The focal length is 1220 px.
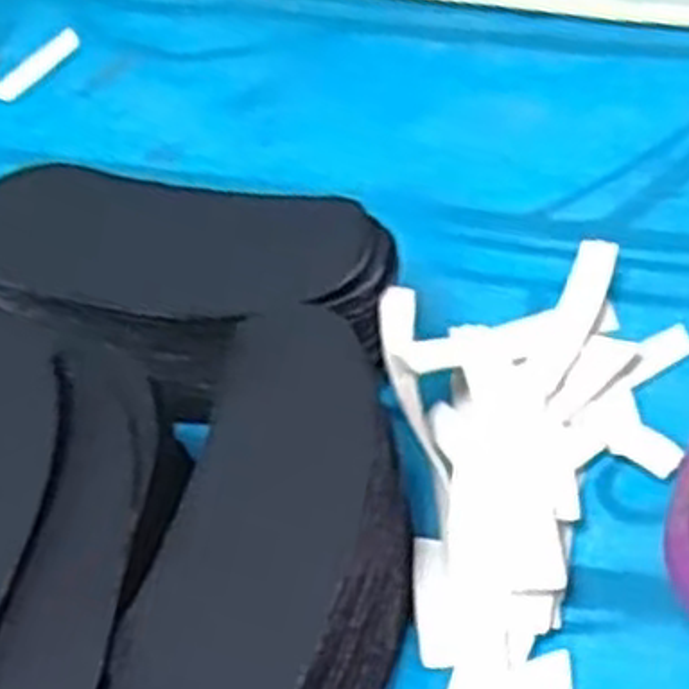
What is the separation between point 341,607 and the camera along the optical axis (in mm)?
320

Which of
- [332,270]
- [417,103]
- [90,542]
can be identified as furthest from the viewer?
[417,103]

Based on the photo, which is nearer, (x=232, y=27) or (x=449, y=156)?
(x=449, y=156)

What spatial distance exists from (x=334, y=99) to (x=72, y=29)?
14.5 centimetres

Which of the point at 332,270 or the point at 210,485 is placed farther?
the point at 332,270

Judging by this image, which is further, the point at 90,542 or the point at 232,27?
the point at 232,27

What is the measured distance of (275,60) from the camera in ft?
1.879

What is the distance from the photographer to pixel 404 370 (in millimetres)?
392

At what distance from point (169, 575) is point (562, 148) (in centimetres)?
26.7

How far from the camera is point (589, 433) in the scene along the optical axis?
402 millimetres

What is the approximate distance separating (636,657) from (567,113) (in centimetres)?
25.5

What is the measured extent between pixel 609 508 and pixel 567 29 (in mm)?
258

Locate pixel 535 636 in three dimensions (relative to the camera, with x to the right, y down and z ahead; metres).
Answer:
(0.057, 0.087, 0.355)

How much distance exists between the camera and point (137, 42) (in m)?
0.597

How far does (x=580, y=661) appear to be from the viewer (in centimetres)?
35.4

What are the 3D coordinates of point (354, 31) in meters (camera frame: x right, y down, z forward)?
(0.005, -0.143, 0.576)

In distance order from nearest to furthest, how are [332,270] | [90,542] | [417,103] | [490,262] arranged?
[90,542] < [332,270] < [490,262] < [417,103]

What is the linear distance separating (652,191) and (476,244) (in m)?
0.075

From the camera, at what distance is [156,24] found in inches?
23.73

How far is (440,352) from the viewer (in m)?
0.404

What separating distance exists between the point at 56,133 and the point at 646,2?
10.65 inches

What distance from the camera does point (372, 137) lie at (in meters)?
0.531

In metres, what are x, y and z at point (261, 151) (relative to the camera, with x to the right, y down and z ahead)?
(-0.035, -0.082, 0.535)
